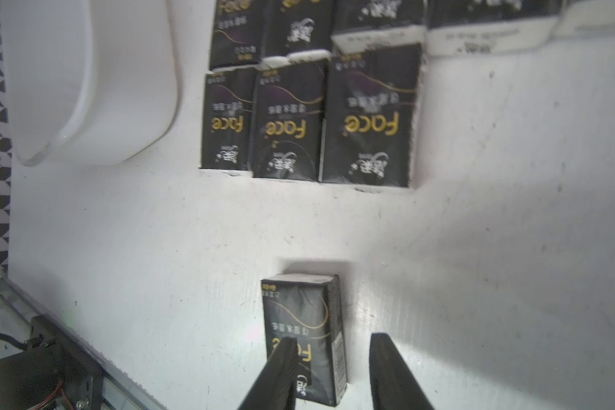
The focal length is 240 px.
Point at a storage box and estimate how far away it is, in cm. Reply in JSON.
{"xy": [375, 80], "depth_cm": 10.9}
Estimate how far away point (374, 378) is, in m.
0.083
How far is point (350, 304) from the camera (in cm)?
13.8
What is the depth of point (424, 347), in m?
0.121
